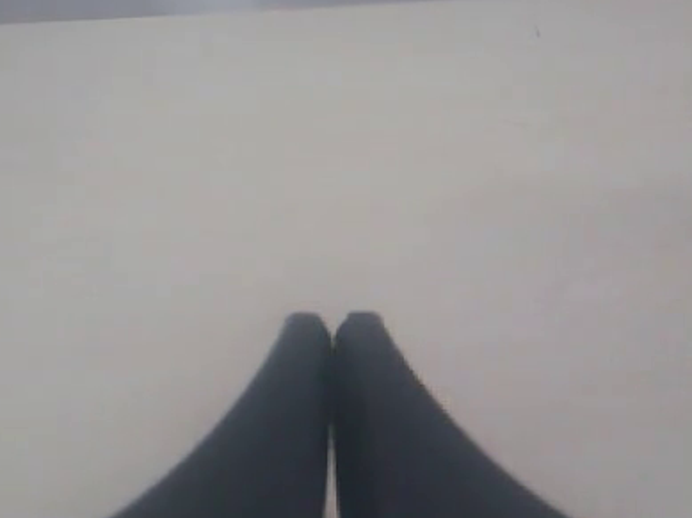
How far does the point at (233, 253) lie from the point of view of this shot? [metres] Around 0.437 metres.
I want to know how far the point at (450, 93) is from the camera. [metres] It's 0.560 metres away.
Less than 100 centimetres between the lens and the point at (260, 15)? Yes.
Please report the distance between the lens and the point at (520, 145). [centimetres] Maybe 51.0 centimetres.
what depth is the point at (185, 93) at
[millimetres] About 569 millimetres.
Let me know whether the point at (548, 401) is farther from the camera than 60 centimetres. No.
